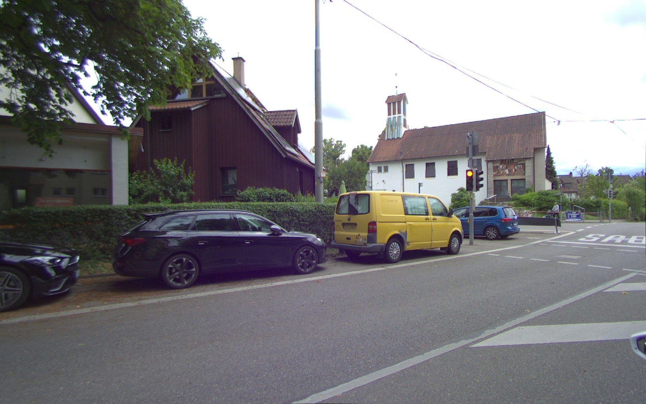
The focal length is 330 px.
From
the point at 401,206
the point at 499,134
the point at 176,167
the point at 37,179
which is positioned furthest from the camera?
the point at 499,134

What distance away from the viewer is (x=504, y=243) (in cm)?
1325

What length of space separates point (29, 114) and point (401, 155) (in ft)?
163

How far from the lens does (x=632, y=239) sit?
13.9 metres

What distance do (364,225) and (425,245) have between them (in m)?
2.48

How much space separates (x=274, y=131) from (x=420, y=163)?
3754cm

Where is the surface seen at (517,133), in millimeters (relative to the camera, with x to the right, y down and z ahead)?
(26786, -9451, 46187)

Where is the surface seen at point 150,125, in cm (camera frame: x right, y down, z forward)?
(-832, -359, 1573)

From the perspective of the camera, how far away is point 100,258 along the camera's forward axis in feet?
25.3

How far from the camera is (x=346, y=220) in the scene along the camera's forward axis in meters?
9.43

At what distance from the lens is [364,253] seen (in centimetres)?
1057

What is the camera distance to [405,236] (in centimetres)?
939

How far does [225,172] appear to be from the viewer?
18.5 m

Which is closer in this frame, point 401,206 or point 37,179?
point 401,206

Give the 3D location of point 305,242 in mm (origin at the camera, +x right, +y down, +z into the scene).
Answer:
(-481, 877, 7955)

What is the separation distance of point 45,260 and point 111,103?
13.2 ft

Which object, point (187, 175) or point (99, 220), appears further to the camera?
point (187, 175)

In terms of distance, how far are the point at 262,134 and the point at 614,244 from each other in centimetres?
1507

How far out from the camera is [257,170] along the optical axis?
16.2 metres

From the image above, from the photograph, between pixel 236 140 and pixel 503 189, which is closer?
pixel 236 140

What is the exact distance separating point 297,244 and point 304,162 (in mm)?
11389

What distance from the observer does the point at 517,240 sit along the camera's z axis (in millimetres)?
14246

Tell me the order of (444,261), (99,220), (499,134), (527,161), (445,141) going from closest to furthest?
(99,220) → (444,261) → (527,161) → (499,134) → (445,141)
